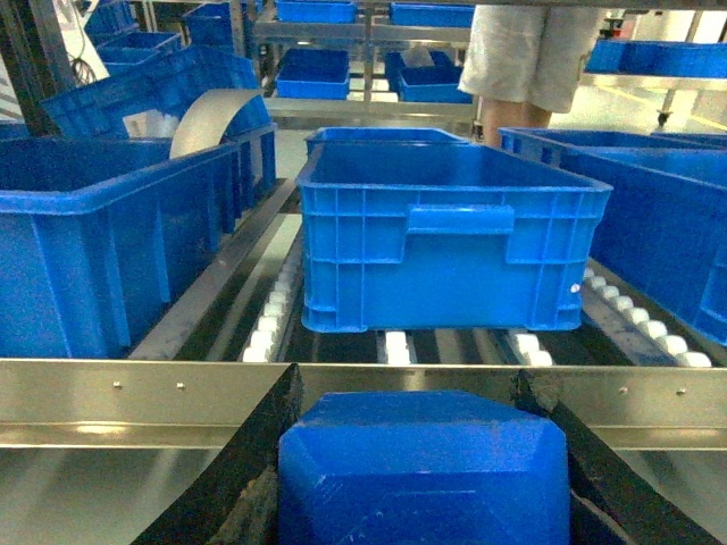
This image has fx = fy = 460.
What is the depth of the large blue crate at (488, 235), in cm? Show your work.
Physical size ≈ 29.6 cm
Edge pixels: (305, 237), (591, 235)
Size in pixels = √((591 - 305)² + (237 - 235)²) = 286 px
Distance = focal length · physical size / size in pixels = 460 · 29.6 / 286 = 47.6 cm
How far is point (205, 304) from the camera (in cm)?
52.2
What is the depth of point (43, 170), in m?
0.793
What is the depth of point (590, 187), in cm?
45.4
